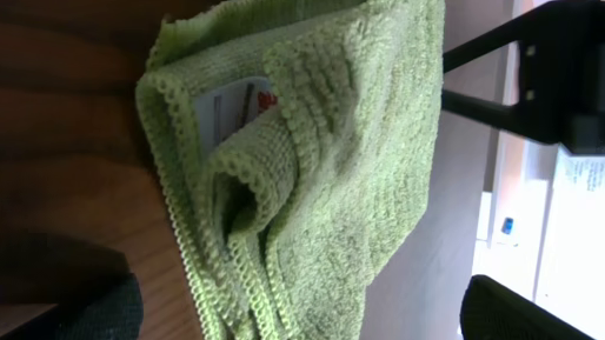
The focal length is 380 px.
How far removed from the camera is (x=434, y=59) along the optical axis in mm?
168

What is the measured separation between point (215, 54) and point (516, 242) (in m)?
3.375

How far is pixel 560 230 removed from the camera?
111.59 inches

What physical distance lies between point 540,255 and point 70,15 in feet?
11.321

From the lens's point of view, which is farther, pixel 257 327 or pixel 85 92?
pixel 257 327

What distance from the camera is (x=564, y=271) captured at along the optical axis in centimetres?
283.0

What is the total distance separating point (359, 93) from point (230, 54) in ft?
0.111

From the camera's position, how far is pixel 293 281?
11.5 centimetres

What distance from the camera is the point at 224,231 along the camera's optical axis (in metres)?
0.092

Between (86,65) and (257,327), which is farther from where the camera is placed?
(257,327)

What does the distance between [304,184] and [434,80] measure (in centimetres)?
11.4

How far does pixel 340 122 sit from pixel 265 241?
0.120 ft

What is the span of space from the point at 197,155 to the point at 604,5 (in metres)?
0.182

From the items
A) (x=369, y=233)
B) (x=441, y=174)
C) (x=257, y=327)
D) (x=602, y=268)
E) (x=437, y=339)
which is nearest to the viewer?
(x=257, y=327)

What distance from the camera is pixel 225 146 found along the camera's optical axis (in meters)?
0.079

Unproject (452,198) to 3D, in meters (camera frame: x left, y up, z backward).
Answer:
(-0.197, -0.037, -0.505)

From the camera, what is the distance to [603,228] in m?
2.687

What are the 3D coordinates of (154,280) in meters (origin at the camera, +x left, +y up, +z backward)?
(0.041, -0.031, -0.106)

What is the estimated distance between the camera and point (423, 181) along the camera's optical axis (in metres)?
0.202

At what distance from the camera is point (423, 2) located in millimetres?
143

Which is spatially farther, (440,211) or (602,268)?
(602,268)

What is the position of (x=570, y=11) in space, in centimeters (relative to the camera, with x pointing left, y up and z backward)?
(-11.6, 6.9, -16.3)

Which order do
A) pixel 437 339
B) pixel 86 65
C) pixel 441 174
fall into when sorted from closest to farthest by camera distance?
pixel 86 65 < pixel 441 174 < pixel 437 339
